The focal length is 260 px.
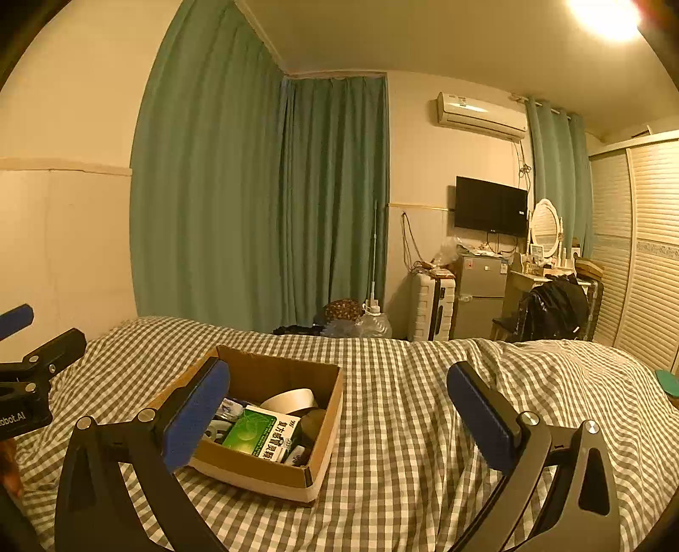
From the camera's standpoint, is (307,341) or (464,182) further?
(464,182)

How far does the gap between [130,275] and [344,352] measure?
28.80 inches

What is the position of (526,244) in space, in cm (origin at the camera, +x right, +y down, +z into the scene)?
(167.8, -37.2, 190.3)

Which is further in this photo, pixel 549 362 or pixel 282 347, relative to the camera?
pixel 282 347

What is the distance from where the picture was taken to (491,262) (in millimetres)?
1704

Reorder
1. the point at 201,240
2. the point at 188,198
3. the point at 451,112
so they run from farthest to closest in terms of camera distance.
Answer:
the point at 451,112 → the point at 201,240 → the point at 188,198

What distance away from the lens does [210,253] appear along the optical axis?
122.1 centimetres

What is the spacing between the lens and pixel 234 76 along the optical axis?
1.104 metres

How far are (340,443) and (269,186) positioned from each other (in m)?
2.003

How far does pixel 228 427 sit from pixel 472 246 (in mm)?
2226

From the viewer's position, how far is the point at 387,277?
2.245m

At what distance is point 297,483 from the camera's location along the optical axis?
0.209 m

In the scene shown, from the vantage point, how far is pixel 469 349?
519 mm

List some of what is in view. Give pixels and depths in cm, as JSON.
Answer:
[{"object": "green packet", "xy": [259, 435], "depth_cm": 26.4}]

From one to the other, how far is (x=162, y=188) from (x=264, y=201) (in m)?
1.106

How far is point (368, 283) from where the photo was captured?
232.5cm

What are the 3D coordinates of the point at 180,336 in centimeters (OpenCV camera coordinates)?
(-41.7, 13.1, 58.4)

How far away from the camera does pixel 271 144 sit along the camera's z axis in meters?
1.912
